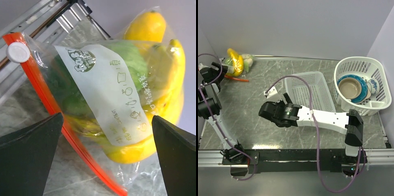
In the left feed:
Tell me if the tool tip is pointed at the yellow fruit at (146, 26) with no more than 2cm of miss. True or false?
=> False.
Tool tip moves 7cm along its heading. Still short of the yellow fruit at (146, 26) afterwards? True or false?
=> True.
